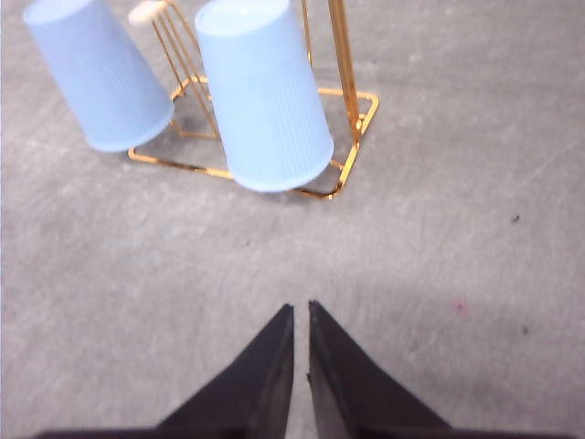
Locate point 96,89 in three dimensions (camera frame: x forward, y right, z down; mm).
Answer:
(320, -157, -99)

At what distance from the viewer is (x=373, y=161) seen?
1.138 ft

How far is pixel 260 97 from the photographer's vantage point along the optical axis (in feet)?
0.805

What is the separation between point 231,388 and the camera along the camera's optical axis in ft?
0.256

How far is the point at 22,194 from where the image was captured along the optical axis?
420mm

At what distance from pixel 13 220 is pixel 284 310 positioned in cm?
38.9

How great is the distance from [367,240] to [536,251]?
0.357ft

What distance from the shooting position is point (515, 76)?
1.218ft

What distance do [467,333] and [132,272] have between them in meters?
0.249

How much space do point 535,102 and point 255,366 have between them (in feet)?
1.167

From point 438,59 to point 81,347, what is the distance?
0.399m

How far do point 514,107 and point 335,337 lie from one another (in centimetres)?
32.6

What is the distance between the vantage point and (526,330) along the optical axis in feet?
0.798

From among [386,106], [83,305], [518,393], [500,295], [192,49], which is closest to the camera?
[518,393]

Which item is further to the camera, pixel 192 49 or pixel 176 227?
pixel 192 49

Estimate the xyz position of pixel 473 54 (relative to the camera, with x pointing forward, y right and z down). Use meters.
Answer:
(0.401, 0.167, -0.158)

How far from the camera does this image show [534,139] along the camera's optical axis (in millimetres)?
325

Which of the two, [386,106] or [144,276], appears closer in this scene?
[144,276]

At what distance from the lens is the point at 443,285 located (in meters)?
0.270

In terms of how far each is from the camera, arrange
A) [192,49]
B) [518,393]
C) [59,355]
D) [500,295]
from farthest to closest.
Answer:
[192,49] > [59,355] > [500,295] > [518,393]

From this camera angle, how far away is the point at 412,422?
0.068 m

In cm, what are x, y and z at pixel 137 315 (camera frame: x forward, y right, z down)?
(30.6, -12.0, 7.1)

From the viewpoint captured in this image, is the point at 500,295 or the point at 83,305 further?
the point at 83,305
